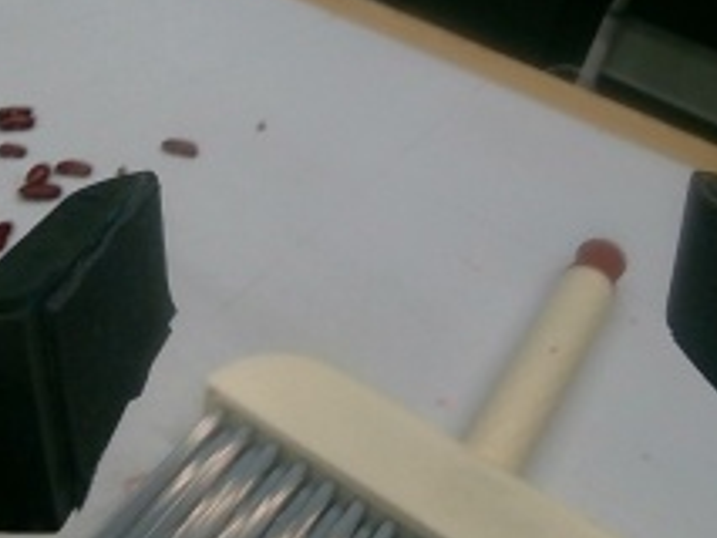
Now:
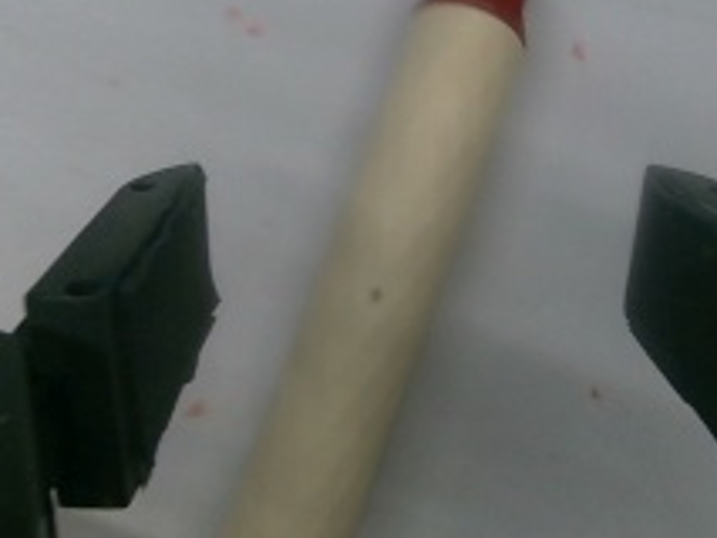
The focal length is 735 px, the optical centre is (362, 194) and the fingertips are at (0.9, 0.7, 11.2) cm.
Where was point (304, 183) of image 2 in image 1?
[498, 328]
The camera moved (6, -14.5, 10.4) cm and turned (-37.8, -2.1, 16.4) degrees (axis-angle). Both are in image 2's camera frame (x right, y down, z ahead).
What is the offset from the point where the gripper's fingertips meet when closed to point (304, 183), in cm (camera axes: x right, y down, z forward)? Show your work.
Match in image 1: (498, 328)
Lens distortion: small
Without the rotation = (498, 328) rotated by (37.8, 2.1, -16.4) degrees = (505, -240)
Disparity in y = -240 − 183 = -423 px
Pixels from centre = -240 − 194 = -434 px
Depth = (focal length × move down − pixels from centre × move ahead) / disparity = (735 × (-14.5) − (-434) × 10.4) / (-423) = (-10657.5 − (-4513.6)) / (-423) = -6143.9 / (-423) = 14.5 cm
Right of the camera = (x − centre x) × depth / focal length = (304 − 362) × 14.5 / 735 = -1.1 cm
Down from the camera = (y − centre y) × depth / focal length = (183 − 194) × 14.5 / 735 = -0.2 cm
From the fingertips = (right, down, depth) − fingertips = (-1.1, -0.2, 14.5) − (0.9, 0.7, 11.2) = (-2.0, -0.9, 3.3) cm
If I closed now, would that point be between the fingertips? no
